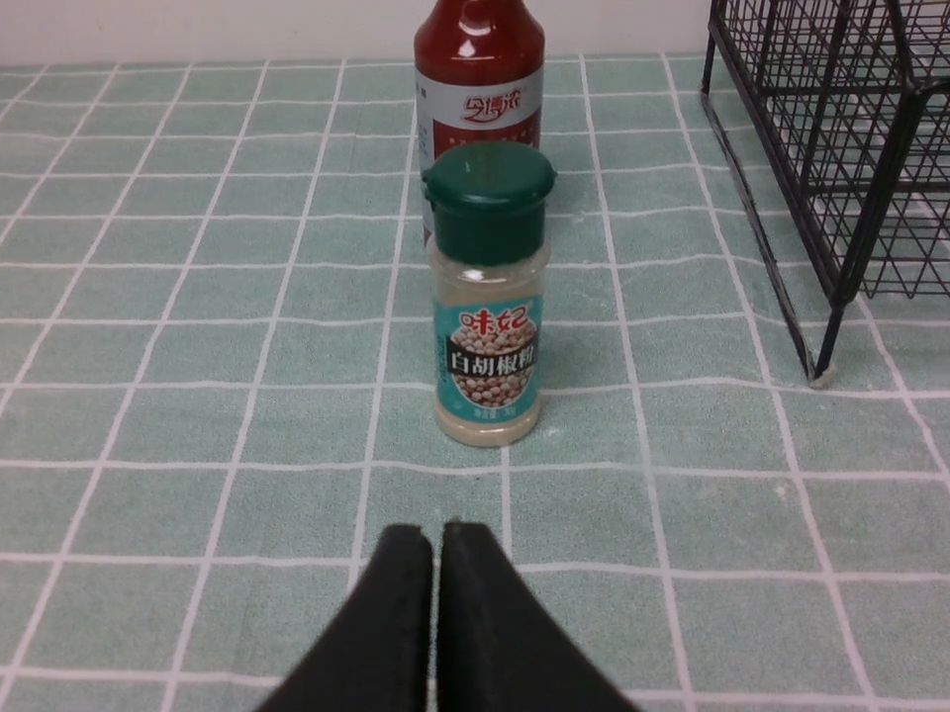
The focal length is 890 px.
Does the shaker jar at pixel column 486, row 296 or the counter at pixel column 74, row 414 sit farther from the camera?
Probably the counter.

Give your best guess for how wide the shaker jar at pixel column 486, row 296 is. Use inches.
Probably around 1.3 in.

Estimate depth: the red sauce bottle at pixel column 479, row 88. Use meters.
Depth: 0.333 m.

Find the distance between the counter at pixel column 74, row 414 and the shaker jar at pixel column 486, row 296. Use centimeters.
Straight line: 17.0 cm.

